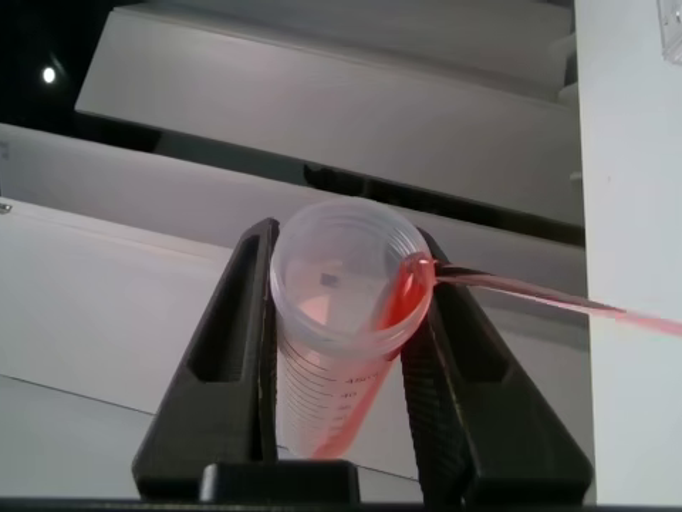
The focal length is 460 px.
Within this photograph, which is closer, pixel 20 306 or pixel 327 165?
pixel 20 306

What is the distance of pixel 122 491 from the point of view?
96.3 centimetres

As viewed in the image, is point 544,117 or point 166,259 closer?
point 166,259

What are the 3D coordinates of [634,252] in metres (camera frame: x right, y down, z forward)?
(0.198, -0.002, 0.335)

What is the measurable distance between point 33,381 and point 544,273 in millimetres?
1252

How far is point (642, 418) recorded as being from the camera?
29.0 cm

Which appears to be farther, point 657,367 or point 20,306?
point 20,306

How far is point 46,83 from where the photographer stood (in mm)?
2263

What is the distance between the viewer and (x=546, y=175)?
1623 mm

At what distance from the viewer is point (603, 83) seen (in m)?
0.424

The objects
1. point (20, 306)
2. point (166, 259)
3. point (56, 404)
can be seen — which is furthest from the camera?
point (56, 404)

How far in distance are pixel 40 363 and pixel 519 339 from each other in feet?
3.446

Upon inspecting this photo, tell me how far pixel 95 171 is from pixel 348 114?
0.852m

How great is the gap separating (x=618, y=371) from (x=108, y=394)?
1.045m

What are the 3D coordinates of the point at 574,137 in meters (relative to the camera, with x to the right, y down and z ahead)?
(0.785, -0.403, 1.645)

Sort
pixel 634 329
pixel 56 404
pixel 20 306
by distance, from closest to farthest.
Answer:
pixel 634 329
pixel 20 306
pixel 56 404

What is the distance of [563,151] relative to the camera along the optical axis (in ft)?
5.383

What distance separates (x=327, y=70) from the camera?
5.235 ft

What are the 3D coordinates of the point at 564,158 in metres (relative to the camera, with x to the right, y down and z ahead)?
(0.748, -0.329, 1.636)

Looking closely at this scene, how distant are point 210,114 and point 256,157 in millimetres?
214

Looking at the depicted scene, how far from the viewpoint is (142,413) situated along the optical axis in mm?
1037

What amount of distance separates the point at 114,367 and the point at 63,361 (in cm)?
13.0

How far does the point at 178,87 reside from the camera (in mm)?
1559
